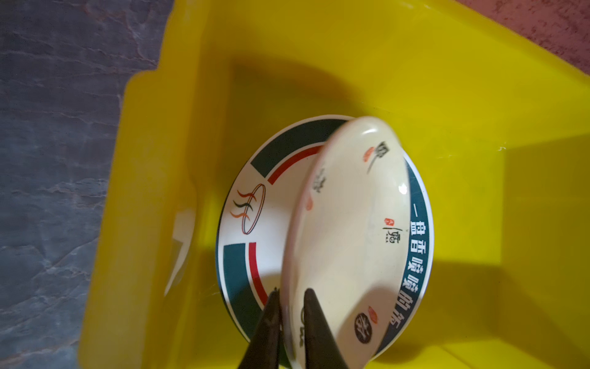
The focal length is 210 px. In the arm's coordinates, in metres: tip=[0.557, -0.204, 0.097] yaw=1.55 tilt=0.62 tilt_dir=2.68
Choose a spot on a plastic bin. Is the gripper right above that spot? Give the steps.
Plastic bin: at (484, 105)
Going straight down, the gripper lands at: (291, 303)
Gap right in the picture ~ 0.180 m
Gap up in the picture ~ 0.120 m
Picture right, in the arm's axes = (cos(yaw), sin(yaw)) = (cos(1.55), sin(1.55)) = (0.021, 1.000)
Picture up, in the arm's axes = (-sin(yaw), cos(yaw)) = (-1.000, 0.021)
Move = gap right * picture right + gap up * picture up = 0.180 * (0.021, 1.000) + 0.120 * (-1.000, 0.021) = (-0.116, 0.183) m
Goal = tip + move = (0.557, -0.204) + (-0.116, 0.183) = (0.441, -0.021) m
Distance to move = sqrt((-0.116)**2 + 0.183**2) = 0.217 m
Lined up (within 0.02 m)? 0.217 >= 0.02, so no
